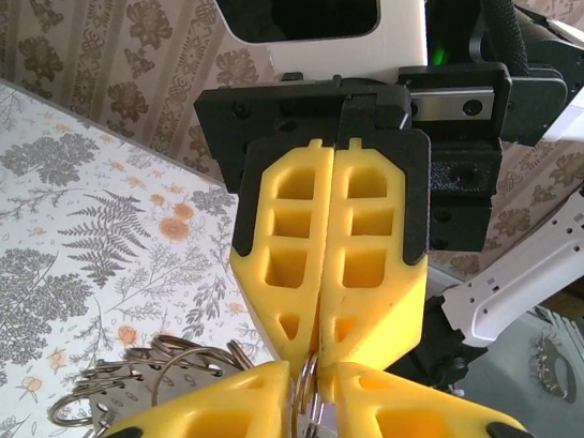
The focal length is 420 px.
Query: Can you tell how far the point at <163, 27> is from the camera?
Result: 62.5 centimeters
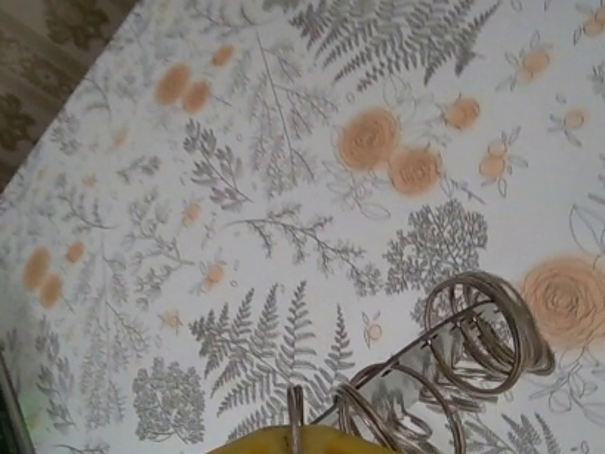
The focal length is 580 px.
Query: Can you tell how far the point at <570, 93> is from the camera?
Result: 28.5 centimeters
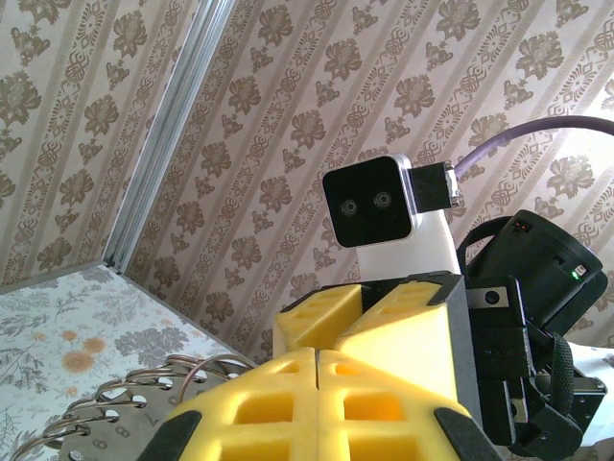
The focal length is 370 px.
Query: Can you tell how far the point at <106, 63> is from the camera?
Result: 56.9 centimeters
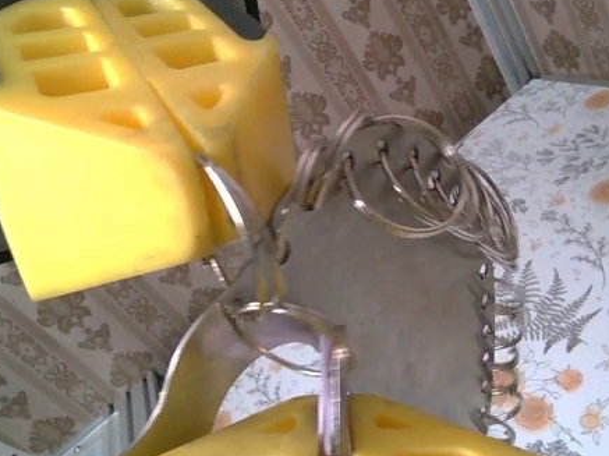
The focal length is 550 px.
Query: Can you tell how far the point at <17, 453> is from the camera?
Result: 45.9 centimeters
